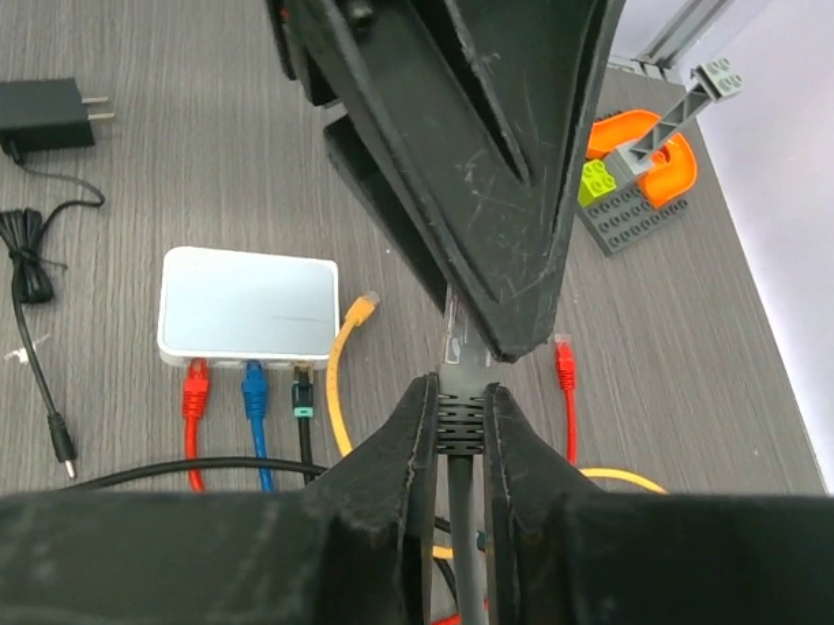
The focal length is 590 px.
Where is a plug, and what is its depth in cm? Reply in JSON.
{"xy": [36, 108], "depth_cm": 34.7}
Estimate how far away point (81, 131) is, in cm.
36.3
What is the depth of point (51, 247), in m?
0.346
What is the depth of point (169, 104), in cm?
41.1
